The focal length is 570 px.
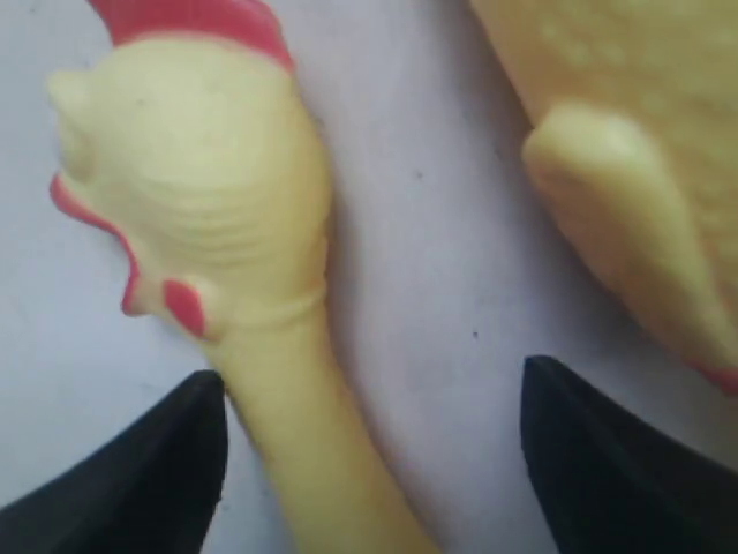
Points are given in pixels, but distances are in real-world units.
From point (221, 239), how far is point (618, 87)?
0.068 metres

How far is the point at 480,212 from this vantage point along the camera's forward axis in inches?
5.55

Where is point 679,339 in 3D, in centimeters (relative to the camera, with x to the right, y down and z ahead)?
(5.2, 1.5, 9.6)

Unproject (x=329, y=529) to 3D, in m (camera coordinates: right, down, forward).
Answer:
(-0.008, 0.059, 0.122)

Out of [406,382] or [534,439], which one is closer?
[534,439]

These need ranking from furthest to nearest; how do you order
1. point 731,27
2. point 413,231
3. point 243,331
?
point 413,231
point 243,331
point 731,27

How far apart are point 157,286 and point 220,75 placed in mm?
44

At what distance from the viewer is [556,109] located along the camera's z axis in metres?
0.090

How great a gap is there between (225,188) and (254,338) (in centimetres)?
3.1

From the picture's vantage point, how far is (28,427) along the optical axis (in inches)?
6.68

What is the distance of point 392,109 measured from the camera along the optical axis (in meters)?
0.134

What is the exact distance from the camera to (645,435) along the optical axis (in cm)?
8.5

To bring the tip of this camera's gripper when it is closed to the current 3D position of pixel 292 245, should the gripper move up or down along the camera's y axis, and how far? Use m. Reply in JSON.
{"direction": "up", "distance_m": 0.035}

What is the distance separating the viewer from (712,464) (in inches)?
3.02

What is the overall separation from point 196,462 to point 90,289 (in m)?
0.073

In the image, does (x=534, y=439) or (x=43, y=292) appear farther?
(x=43, y=292)

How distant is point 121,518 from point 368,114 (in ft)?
0.315

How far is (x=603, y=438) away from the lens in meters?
0.085

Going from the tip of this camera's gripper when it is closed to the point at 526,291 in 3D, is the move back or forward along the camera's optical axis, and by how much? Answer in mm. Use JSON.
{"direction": "forward", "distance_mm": 26}

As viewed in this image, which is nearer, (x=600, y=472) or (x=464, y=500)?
(x=600, y=472)

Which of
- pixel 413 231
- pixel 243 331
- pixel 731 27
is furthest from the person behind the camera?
pixel 413 231

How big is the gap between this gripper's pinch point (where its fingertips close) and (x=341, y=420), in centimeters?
0.8

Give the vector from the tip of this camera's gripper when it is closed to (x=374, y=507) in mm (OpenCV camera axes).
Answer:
(0, 22, 6)

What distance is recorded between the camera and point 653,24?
0.237ft

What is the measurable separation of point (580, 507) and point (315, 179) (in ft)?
0.235

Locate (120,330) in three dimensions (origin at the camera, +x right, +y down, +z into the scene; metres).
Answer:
(-0.068, 0.021, 0.156)

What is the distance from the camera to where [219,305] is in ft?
0.354
